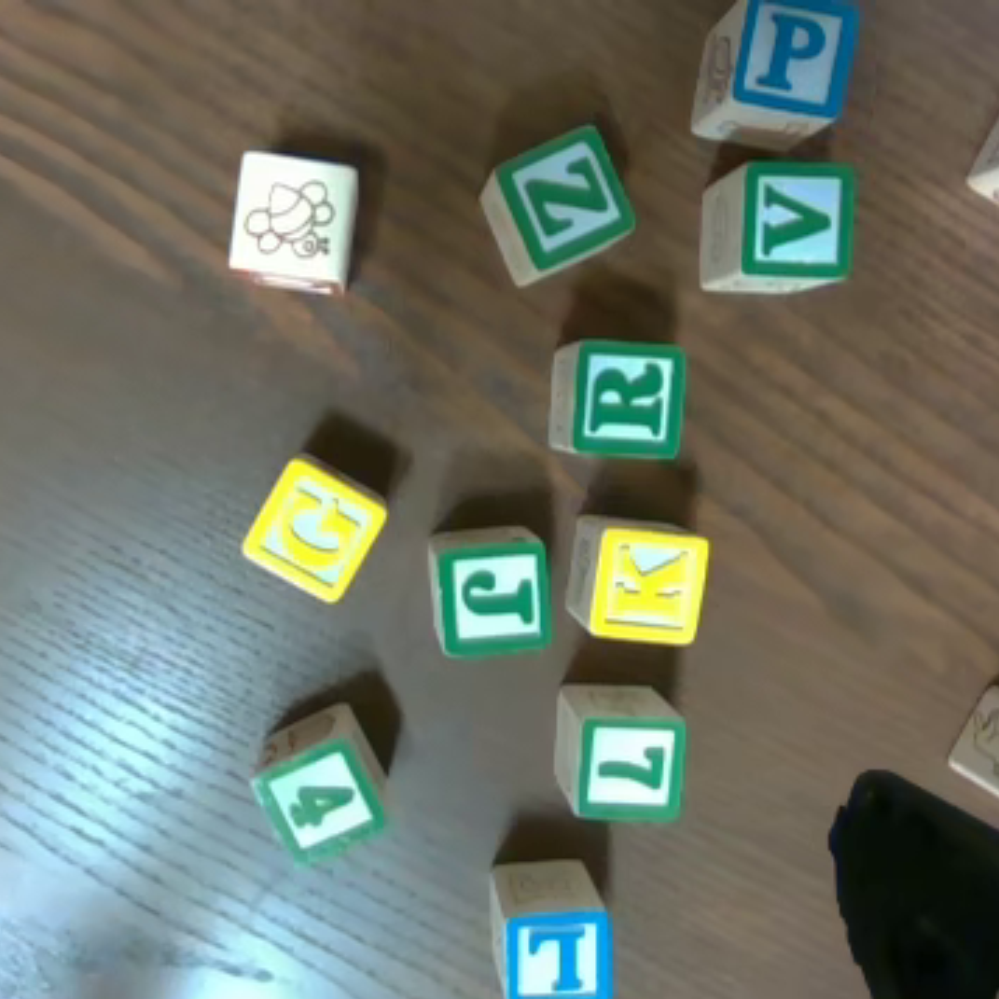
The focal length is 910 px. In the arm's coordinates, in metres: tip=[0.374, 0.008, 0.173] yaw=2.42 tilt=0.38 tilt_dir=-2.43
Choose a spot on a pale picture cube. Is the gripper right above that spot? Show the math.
Pale picture cube: at (300, 191)
Going straight down, the gripper lands at: (354, 584)
Offset right in the picture ≈ -0.016 m
Offset up in the picture ≈ 0.103 m
Picture right, in the arm's axes = (cos(yaw), sin(yaw)) = (cos(2.42), sin(2.42)) = (-0.751, 0.661)
Picture up, in the arm's axes = (-sin(yaw), cos(yaw)) = (-0.661, -0.751)
Move = offset right × picture right + offset up × picture up = -0.016 × (-0.751, 0.661) + 0.103 × (-0.661, -0.751) = (-0.056, -0.088) m
Target = tip + move = (0.374, 0.008) + (-0.056, -0.088) = (0.318, -0.080) m
Length of the move = √((-0.056)² + (-0.088)²) = 0.104 m
Lined up (within 0.02 m)? 0.104 ≥ 0.02, so no
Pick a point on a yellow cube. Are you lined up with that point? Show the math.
Yellow cube: at (317, 527)
Going straight down, the gripper lands at: (354, 584)
Offset right in the picture ≈ -0.011 m
Offset up in the picture ≈ 0.016 m
Picture right, in the arm's axes = (cos(yaw), sin(yaw)) = (cos(2.42), sin(2.42)) = (-0.751, 0.661)
Picture up, in the arm's axes = (-sin(yaw), cos(yaw)) = (-0.661, -0.751)
Move = offset right × picture right + offset up × picture up = -0.011 × (-0.751, 0.661) + 0.016 × (-0.661, -0.751) = (-0.002, -0.019) m
Target = tip + move = (0.374, 0.008) + (-0.002, -0.019) = (0.372, -0.011) m
Length of the move = √((-0.002)² + (-0.019)²) = 0.019 m
Lined up (within 0.02 m)? 0.019 < 0.02, so yes
